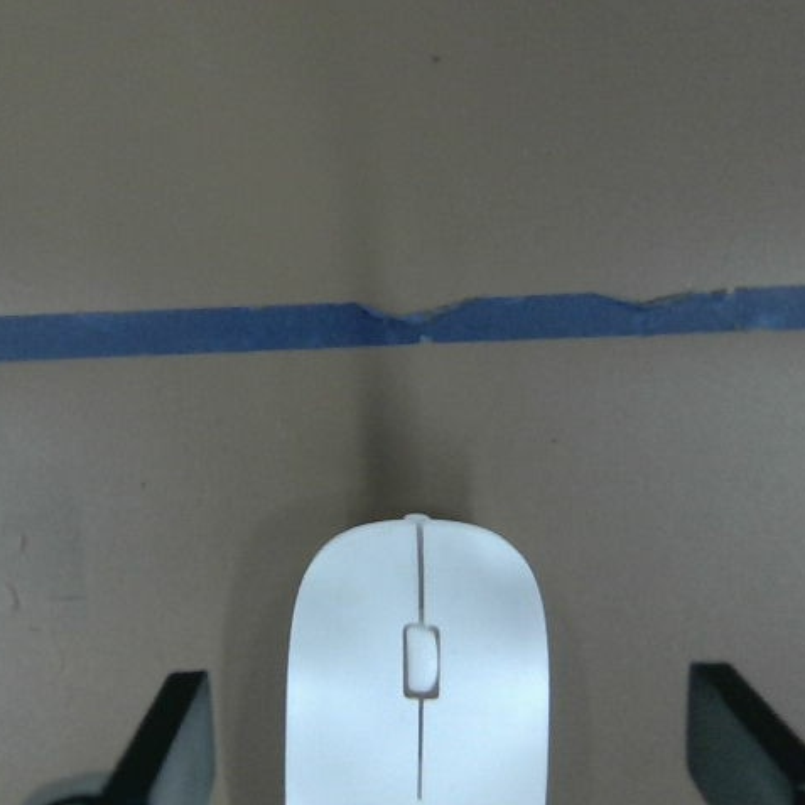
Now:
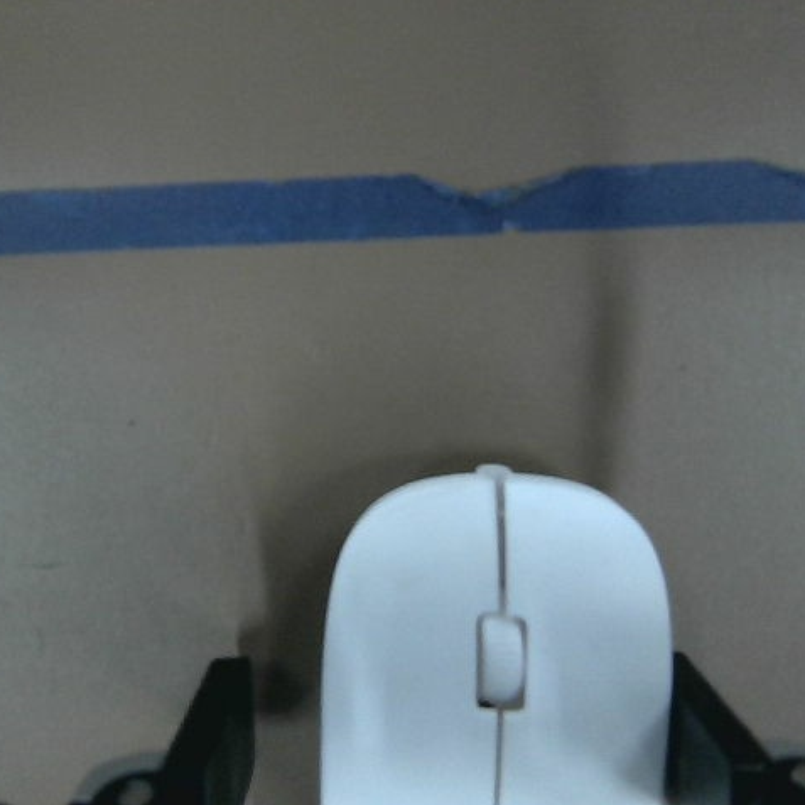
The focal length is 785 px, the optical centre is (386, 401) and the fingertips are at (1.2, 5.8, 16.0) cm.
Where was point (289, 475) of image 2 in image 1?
[263, 524]
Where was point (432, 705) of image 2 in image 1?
[370, 698]
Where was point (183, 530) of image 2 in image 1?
[179, 569]
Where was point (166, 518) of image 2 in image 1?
[166, 560]
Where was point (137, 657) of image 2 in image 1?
[139, 672]
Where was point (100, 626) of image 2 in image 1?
[110, 648]
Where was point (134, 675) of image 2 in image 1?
[135, 688]
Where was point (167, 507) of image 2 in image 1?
[168, 550]
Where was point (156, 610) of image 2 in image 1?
[156, 633]
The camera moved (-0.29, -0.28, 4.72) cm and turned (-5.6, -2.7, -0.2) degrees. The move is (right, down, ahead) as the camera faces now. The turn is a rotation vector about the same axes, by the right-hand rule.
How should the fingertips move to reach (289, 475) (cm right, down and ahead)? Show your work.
Same point in image 1: (263, 524)
Lens distortion: small
Without the rotation = (263, 524) rotated by (5.6, 2.7, 0.2) degrees = (301, 445)
Disparity in y = 445 - 475 = -30 px
Pixels from centre = 445 - 401 = 44 px
Depth = (focal length * move down - pixels from centre * move ahead) / disparity = (785 * (-0.28) - 44 * 4.72) / (-30) = (-219.8 - 207.68) / (-30) = -427.48 / (-30) = 14.2 cm
Right of the camera = (x - centre x) * depth / focal length = (289 - 386) * 14.2 / 785 = -1.8 cm
Down from the camera = (y - centre y) * depth / focal length = (475 - 401) * 14.2 / 785 = 1.3 cm
From the fingertips = (right, down, depth) - fingertips = (-1.8, 1.3, 14.2) - (1.2, 5.8, 16.0) = (-3.0, -4.5, -1.8) cm
Would closing now pinch that exact spot? no
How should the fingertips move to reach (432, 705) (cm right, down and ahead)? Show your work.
Same point in image 1: (370, 698)
Lens distortion: small
Without the rotation = (370, 698) rotated by (5.6, 2.7, 0.2) degrees = (406, 613)
Disparity in y = 613 - 705 = -92 px
Pixels from centre = 613 - 401 = 212 px
Depth = (focal length * move down - pixels from centre * move ahead) / disparity = (785 * (-0.28) - 212 * 4.72) / (-92) = (-219.8 - 1000.64) / (-92) = -1220.44 / (-92) = 13.3 cm
Right of the camera = (x - centre x) * depth / focal length = (432 - 386) * 13.3 / 785 = 0.8 cm
Down from the camera = (y - centre y) * depth / focal length = (705 - 401) * 13.3 / 785 = 5.2 cm
From the fingertips = (right, down, depth) - fingertips = (0.8, 5.2, 13.3) - (1.2, 5.8, 16.0) = (-0.4, -0.6, -2.7) cm
Would closing now pinch that exact spot? maybe
